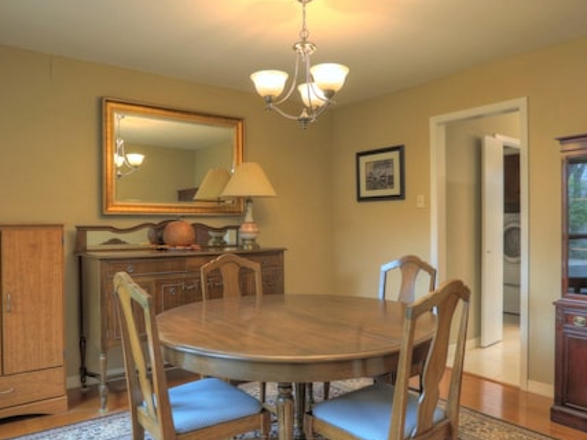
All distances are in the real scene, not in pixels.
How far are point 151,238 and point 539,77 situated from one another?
2997 mm

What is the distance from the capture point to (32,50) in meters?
3.14

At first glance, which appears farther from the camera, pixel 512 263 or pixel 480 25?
pixel 512 263

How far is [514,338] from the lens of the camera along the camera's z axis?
4.64 m

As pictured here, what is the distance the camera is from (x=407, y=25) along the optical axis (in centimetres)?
275

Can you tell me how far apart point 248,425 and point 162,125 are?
8.50 feet

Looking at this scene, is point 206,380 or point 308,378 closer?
point 308,378

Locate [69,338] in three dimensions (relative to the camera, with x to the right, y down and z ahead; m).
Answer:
(-1.57, 0.83, 3.29)

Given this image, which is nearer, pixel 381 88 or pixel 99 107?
pixel 99 107

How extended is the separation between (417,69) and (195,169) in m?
1.91

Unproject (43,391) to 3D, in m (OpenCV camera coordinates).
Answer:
(-1.49, 1.02, 2.81)

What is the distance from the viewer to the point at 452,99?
146 inches

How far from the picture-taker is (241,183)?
363 centimetres

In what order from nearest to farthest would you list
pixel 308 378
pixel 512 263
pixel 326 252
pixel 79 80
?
pixel 308 378, pixel 79 80, pixel 326 252, pixel 512 263

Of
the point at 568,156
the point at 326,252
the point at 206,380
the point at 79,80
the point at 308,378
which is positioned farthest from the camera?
the point at 326,252

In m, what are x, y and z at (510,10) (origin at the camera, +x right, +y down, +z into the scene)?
(1.18, -1.14, 2.57)

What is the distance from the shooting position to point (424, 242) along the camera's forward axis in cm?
397

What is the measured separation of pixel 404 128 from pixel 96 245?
268cm

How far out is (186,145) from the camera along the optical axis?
3.84m

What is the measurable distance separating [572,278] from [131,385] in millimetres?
2459

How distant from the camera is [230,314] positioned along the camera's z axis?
2266mm

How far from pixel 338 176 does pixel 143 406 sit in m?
3.31

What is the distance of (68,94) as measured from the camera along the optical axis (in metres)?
3.30
